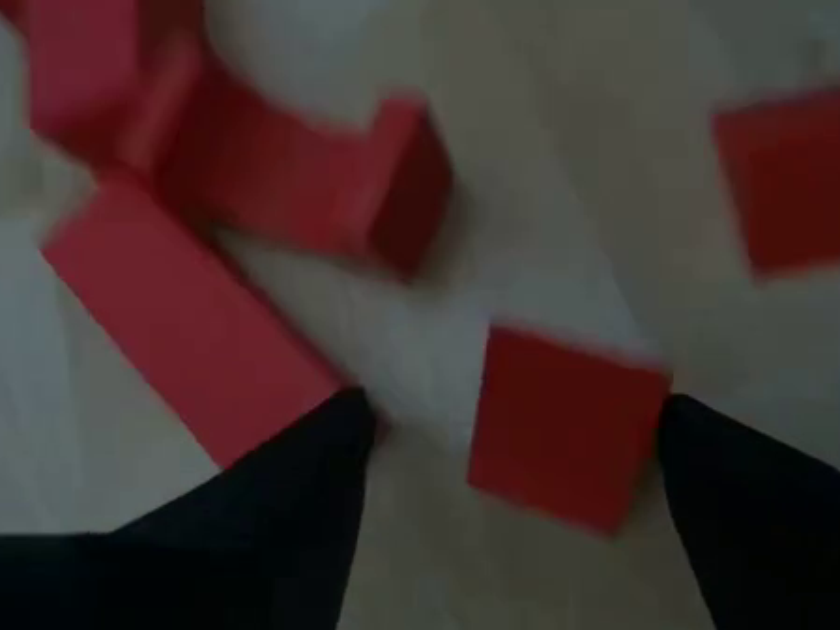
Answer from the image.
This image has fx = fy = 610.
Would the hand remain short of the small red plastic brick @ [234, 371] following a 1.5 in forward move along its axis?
No
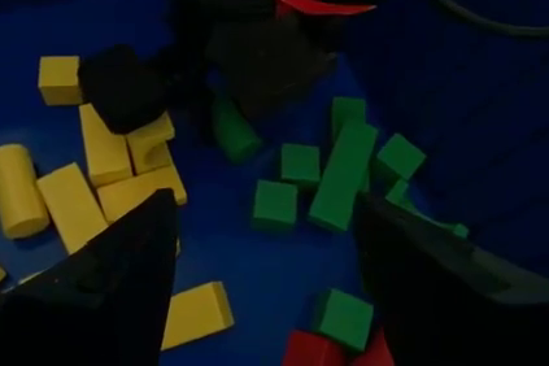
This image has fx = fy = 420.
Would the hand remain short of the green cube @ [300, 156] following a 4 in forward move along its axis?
Yes
